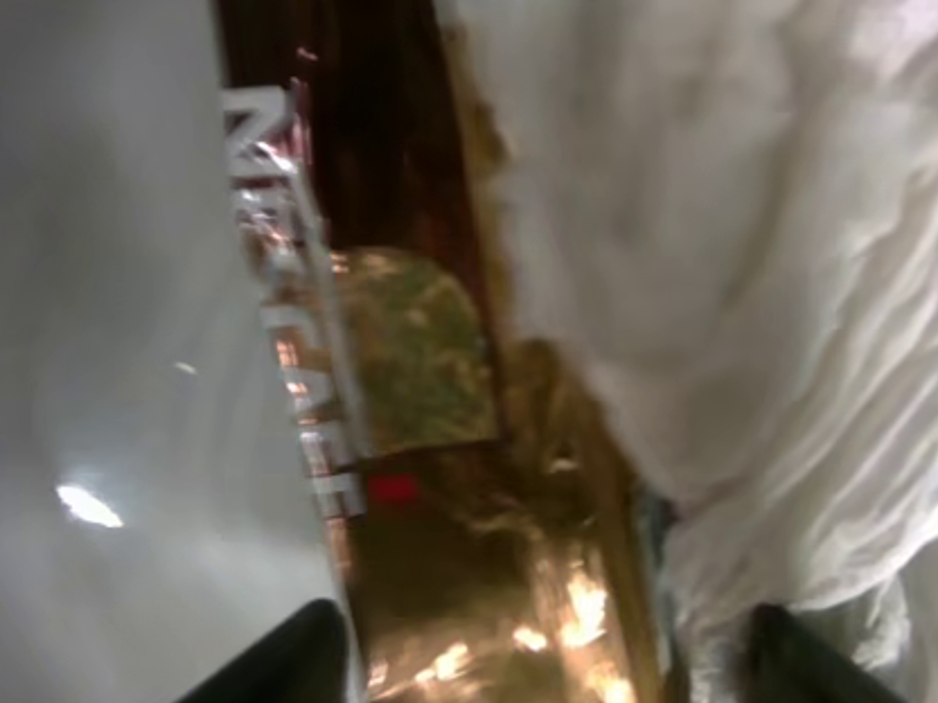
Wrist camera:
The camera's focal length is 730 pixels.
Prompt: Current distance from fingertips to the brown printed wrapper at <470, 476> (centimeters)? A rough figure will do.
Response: 3

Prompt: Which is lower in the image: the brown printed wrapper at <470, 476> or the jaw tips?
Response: the jaw tips

